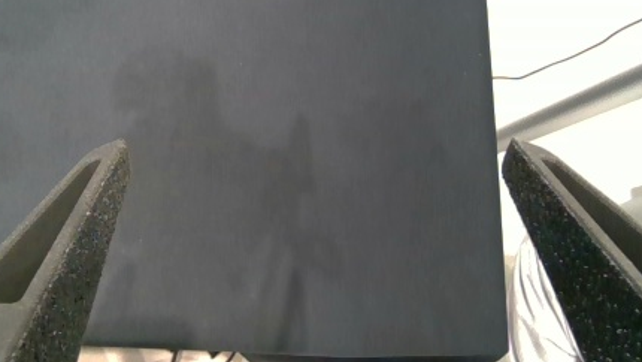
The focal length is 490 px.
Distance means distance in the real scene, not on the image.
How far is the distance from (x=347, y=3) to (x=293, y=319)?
0.23 metres

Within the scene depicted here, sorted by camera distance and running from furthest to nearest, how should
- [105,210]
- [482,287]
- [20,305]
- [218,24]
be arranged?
[482,287] > [218,24] > [105,210] > [20,305]

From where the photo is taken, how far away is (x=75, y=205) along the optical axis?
9.5 centimetres

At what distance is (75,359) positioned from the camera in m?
0.09

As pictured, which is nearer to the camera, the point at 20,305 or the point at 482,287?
the point at 20,305

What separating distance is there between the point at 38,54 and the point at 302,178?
0.18m

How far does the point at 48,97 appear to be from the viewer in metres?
0.28

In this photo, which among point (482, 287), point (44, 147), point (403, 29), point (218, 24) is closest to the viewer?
point (44, 147)

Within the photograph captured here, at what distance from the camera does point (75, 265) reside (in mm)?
87

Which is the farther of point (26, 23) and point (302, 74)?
point (302, 74)

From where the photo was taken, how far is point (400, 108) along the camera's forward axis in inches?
14.33

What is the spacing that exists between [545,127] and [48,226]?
0.91 metres

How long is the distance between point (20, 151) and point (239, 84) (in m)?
0.14

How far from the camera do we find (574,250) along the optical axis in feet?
0.33

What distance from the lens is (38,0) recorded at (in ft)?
0.93

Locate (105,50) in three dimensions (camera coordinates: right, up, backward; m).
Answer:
(-0.137, 0.083, -0.294)

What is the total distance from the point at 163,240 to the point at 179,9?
0.508 ft

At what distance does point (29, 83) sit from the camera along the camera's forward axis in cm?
27.3

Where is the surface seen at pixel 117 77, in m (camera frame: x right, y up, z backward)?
(-0.129, 0.065, -0.293)

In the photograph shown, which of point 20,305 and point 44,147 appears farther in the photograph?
point 44,147

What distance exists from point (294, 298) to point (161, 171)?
11.5 cm

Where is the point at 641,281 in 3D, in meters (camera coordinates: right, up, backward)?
(0.053, -0.017, -0.085)

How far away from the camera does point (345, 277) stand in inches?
12.70
